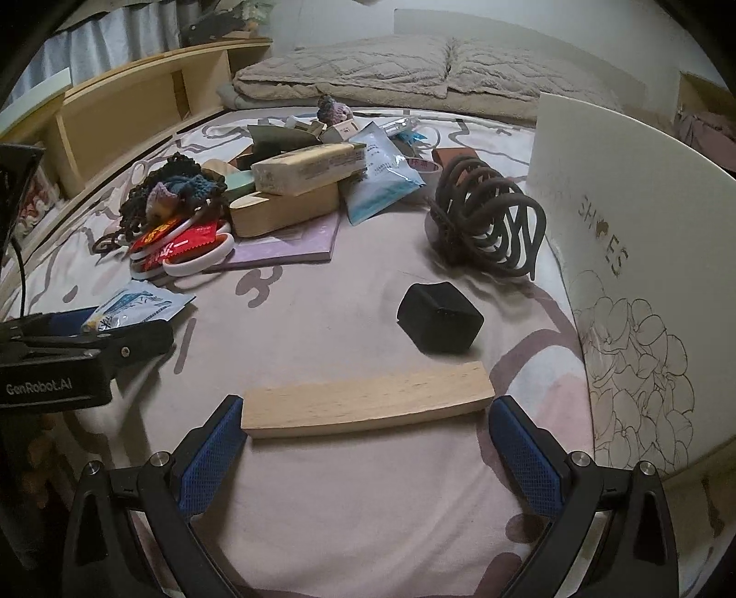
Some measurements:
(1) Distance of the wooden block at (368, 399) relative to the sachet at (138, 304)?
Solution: 5.8 inches
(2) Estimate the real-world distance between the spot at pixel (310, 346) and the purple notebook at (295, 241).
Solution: 3.3 inches
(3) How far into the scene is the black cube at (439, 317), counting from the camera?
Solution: 4.6 inches
